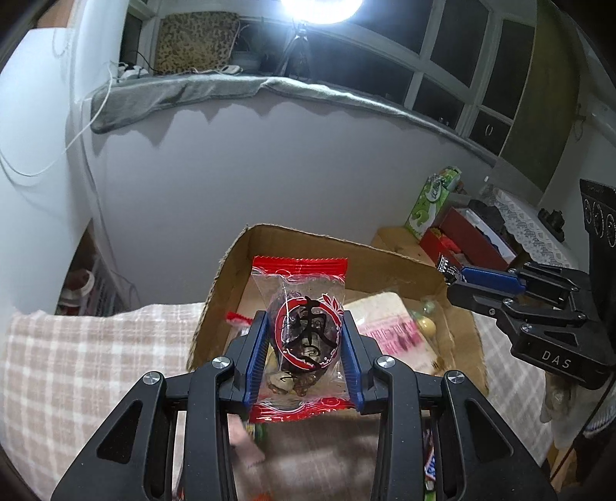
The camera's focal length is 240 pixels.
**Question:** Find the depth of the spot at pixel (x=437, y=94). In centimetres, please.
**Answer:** 124.8 centimetres

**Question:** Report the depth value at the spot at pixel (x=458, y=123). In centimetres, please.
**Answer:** 148.9 centimetres

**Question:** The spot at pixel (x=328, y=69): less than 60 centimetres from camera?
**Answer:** no

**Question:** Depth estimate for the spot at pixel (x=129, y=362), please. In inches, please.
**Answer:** 6.4 inches

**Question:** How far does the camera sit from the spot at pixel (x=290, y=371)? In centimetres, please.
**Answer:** 9.4 centimetres

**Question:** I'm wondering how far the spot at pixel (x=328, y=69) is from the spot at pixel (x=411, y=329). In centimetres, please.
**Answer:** 135.6 centimetres

